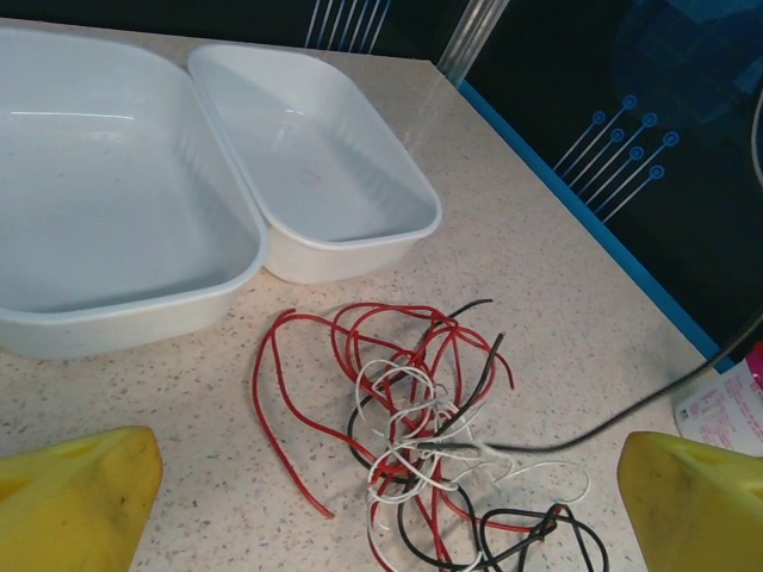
The knot at pixel (417, 441) is positioned to the gripper's right.
The forward offset of the knot at pixel (417, 441) from the gripper's fingertips along the gripper's axis is 6 in.
